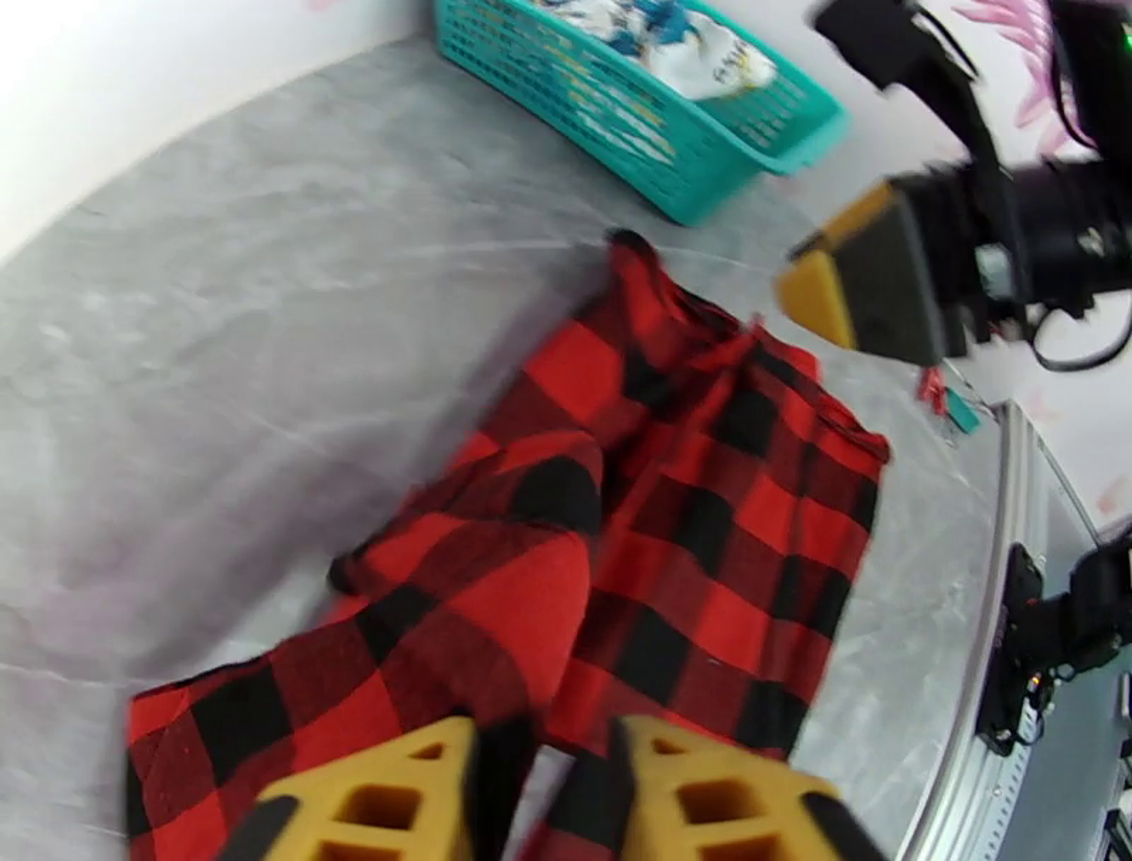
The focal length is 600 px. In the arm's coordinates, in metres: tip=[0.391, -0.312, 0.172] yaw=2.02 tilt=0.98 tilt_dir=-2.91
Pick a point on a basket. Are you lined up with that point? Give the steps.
Basket: pixel (685, 153)
Spot straight below the gripper: (435, 724)
Gap right in the image ≈ 0.125 m
Gap up in the image ≈ 0.335 m
Image right, in the arm's axes = (cos(yaw), sin(yaw)) = (cos(2.02), sin(2.02)) = (-0.434, 0.901)
Image up, in the arm's axes = (-sin(yaw), cos(yaw)) = (-0.901, -0.434)
Move = gap right * image right + gap up * image up = 0.125 * (-0.434, 0.901) + 0.335 * (-0.901, -0.434) = (-0.356, -0.033) m
New position = tip + move = (0.391, -0.312) + (-0.356, -0.033) = (0.035, -0.345) m
Distance to move = sqrt((-0.356)^2 + (-0.033)^2) = 0.358 m
Lined up (within 0.02 m)? 0.358 >= 0.02, so no
